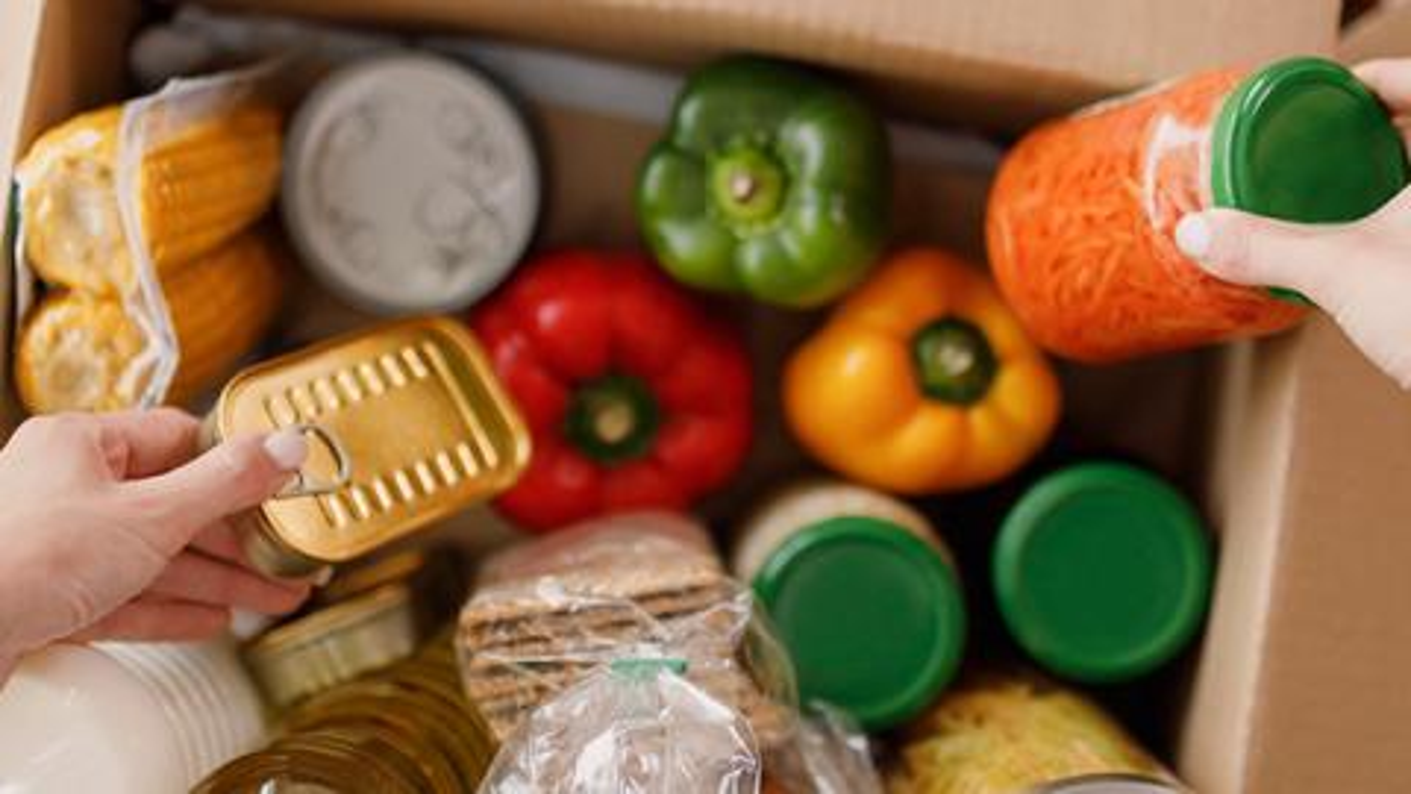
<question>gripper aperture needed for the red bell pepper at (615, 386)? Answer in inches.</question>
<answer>3.7</answer>
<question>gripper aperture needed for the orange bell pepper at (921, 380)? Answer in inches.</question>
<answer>3.4</answer>
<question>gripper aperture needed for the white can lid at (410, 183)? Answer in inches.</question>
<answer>3.4</answer>
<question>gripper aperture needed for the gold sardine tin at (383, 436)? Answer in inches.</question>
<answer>2.4</answer>
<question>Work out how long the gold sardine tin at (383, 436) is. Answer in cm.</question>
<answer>8.6</answer>
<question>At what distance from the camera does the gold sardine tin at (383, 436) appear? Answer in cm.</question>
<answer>72.4</answer>
